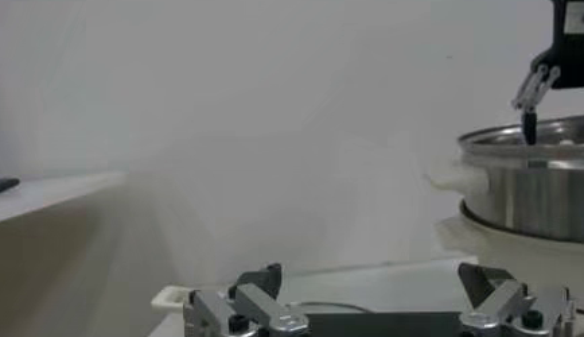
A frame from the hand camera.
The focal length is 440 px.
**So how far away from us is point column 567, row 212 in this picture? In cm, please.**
29.8 cm

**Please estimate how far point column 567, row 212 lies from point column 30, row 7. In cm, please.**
78.5 cm

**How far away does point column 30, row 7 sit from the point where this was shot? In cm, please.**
72.7 cm

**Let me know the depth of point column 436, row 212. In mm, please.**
694 mm

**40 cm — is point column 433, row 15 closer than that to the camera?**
no

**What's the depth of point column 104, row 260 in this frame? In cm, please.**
78.2 cm

